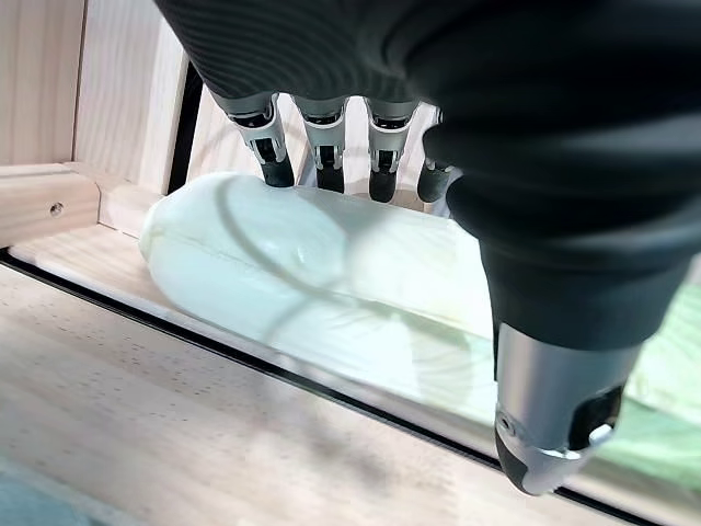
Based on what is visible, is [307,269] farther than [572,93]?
Yes

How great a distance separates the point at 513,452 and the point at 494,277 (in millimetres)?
45

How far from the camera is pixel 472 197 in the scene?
2.44 inches

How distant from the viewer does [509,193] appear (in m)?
0.056

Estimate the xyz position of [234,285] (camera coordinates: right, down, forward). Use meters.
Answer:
(-0.047, 0.000, 0.131)

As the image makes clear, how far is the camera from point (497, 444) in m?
0.089

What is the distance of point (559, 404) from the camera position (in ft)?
0.234

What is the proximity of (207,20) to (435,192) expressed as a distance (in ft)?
0.366

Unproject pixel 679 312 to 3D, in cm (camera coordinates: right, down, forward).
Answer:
(12.3, 1.1, 13.3)

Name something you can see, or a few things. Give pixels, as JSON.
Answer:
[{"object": "cabbage", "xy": [328, 274]}]

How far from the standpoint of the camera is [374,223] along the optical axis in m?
0.135

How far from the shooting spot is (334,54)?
64mm

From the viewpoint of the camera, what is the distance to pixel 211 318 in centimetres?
13.6

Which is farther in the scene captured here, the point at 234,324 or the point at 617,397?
the point at 234,324

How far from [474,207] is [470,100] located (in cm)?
1.8

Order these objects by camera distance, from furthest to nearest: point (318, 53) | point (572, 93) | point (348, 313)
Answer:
point (348, 313) > point (318, 53) > point (572, 93)

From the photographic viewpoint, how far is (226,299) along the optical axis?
0.133m

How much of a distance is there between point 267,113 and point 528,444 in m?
0.128
